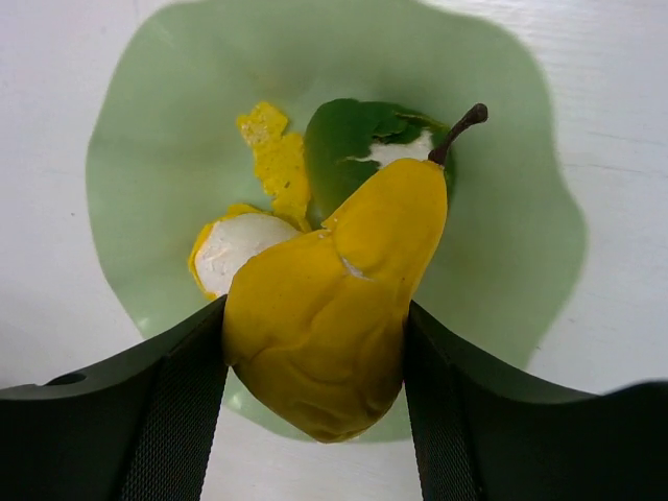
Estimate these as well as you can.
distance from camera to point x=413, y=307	131 mm.
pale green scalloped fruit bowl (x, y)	x=501, y=262
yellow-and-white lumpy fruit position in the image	x=232, y=247
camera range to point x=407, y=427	215 mm.
